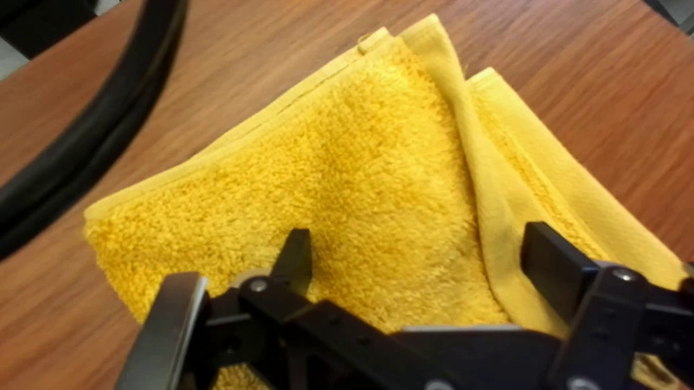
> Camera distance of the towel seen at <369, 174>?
166 mm
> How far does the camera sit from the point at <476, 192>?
167 mm
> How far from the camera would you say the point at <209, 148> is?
176 mm
